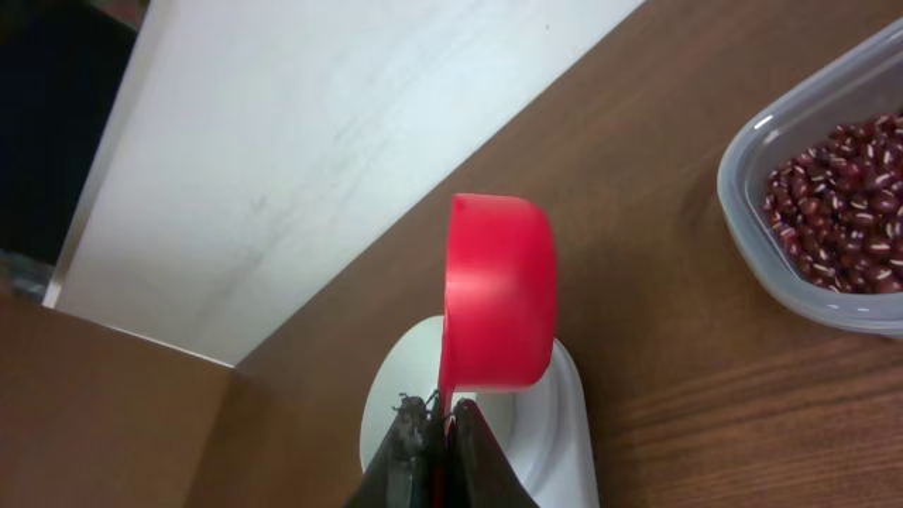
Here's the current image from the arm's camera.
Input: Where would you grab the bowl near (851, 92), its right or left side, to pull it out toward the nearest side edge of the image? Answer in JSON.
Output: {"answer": "right"}
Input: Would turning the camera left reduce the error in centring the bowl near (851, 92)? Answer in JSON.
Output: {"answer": "no"}
